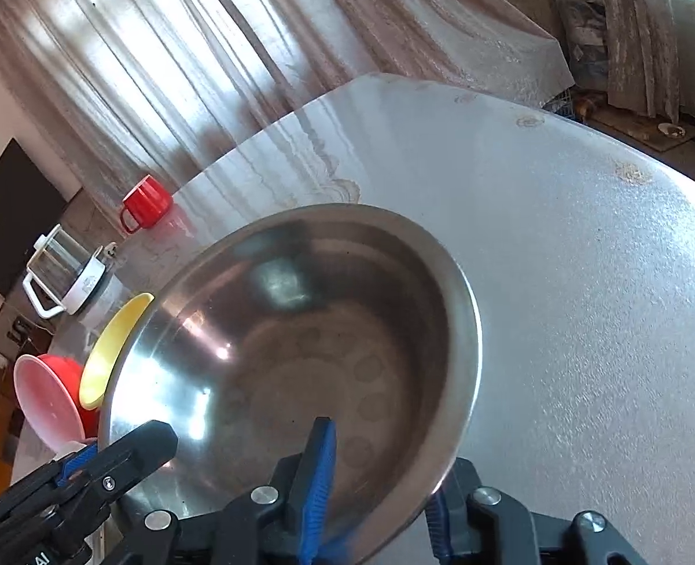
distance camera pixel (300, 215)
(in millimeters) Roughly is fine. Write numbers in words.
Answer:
One hundred seventy-one millimetres.
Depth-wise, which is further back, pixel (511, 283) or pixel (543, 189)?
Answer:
Pixel (543, 189).
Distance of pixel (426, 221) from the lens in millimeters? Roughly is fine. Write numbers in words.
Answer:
Two hundred twenty-nine millimetres.
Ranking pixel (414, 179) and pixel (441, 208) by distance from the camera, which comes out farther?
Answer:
Pixel (414, 179).
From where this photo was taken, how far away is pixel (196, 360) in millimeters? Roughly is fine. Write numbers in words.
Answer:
One hundred seventy-one millimetres.
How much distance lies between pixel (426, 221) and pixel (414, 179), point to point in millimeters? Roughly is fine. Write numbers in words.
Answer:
Sixty-two millimetres.
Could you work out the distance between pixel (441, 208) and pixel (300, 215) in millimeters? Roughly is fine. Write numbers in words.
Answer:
One hundred six millimetres.
